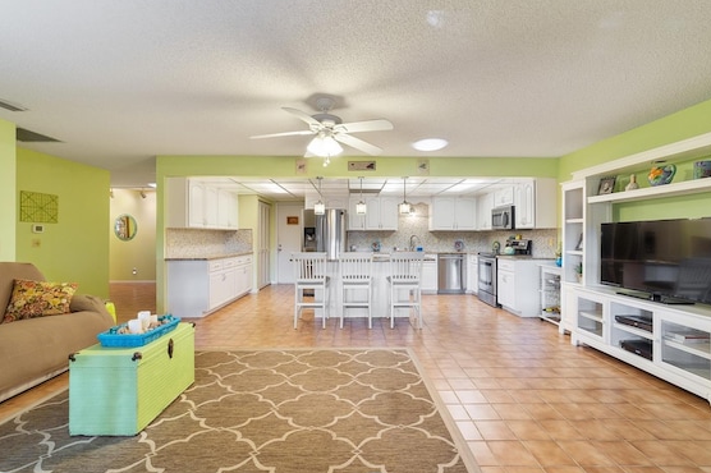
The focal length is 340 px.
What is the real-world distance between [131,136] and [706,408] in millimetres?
5928

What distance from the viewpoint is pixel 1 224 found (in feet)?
11.4

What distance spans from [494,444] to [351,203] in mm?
6107

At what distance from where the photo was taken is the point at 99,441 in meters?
2.03

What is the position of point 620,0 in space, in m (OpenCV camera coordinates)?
(1.32, -1.17, 1.68)

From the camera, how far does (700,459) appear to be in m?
1.87

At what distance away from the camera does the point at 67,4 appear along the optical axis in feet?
5.70

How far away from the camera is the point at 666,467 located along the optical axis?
1.81 meters

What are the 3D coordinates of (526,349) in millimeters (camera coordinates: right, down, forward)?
(1898, 1260, 3718)

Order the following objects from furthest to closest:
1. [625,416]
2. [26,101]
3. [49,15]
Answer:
1. [26,101]
2. [625,416]
3. [49,15]

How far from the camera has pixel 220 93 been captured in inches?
110

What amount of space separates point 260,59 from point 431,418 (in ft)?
8.79

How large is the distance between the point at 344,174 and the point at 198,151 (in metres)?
2.05

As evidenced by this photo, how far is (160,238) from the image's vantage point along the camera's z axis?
507cm

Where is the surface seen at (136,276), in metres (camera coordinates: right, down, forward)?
(-6.06, 1.12, 9.36)

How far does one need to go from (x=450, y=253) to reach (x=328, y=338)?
4.25m

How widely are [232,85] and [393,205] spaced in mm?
5423

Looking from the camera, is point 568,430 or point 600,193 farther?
point 600,193

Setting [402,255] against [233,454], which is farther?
[402,255]

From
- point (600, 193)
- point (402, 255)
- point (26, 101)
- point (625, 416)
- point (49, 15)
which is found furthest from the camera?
point (402, 255)

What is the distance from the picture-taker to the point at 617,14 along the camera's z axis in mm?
1786

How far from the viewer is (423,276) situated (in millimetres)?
7493
